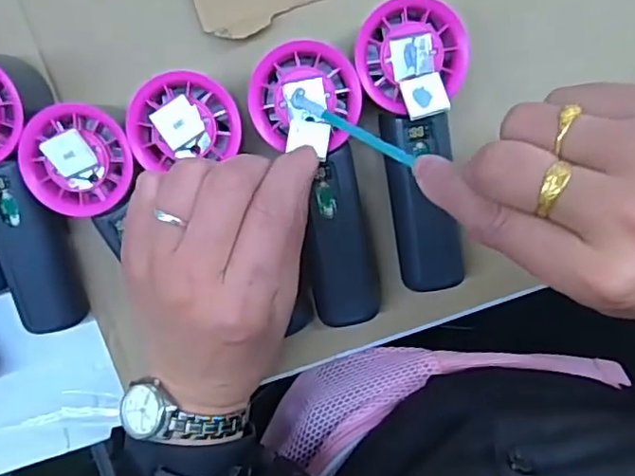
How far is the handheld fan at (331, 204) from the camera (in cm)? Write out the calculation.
Endpoints: (286, 41), (376, 314)
Actual size ≈ 15.5 cm
Size in the image = √((376 - 286)² + (314 - 41)²) = 287 px
Focal length ≈ 610 px
Depth = focal length · actual size / size in the image = 610 · 15.5 / 287 = 32.9 cm
